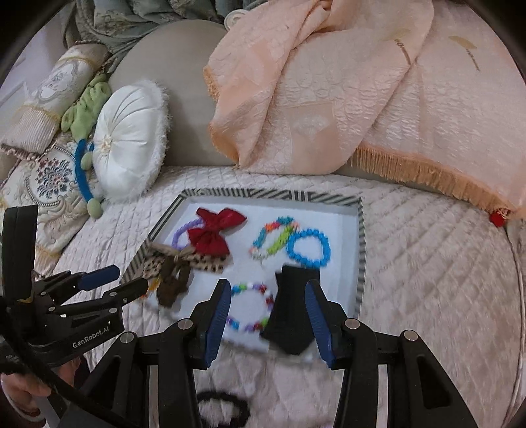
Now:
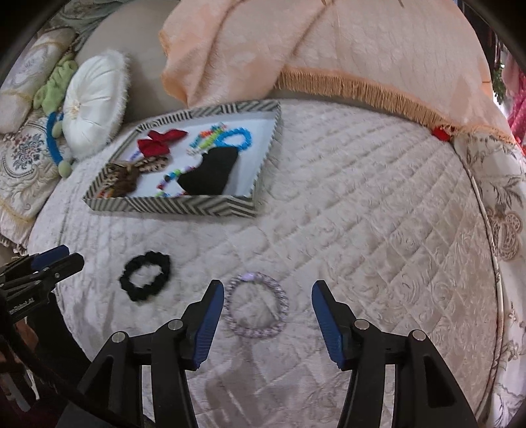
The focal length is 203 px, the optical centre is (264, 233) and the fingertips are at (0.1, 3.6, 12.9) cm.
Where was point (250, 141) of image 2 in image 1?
[328, 253]
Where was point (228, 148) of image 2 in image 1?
[307, 270]
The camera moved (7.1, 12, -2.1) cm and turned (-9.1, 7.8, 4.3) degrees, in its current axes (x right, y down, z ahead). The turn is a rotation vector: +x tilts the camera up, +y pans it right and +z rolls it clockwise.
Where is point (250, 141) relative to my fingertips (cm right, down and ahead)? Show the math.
Match in image 1: (328, 253)
Lens distortion: too large to triangulate
Depth by eye ≈ 28.5 cm
Right of the camera ≈ -2.2 cm
Down from the camera ≈ -14.0 cm
Offset = (right, down, depth) − fingertips = (-2.2, -14.0, 28.5) − (0.1, 3.6, 12.9) = (-2.3, -17.6, 15.6) cm
Between the fingers? no
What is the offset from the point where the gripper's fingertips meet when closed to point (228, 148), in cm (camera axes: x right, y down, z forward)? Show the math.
Match in image 1: (307, 270)
Lens distortion: too large to triangulate
Depth by eye ≈ 24.9 cm
Right of the camera ≈ -4.7 cm
Down from the camera ≈ -11.3 cm
Offset = (right, down, depth) − fingertips = (-4.7, -11.3, 24.9) − (0.1, 3.6, 12.9) = (-4.8, -14.9, 12.0) cm
Between the fingers? no
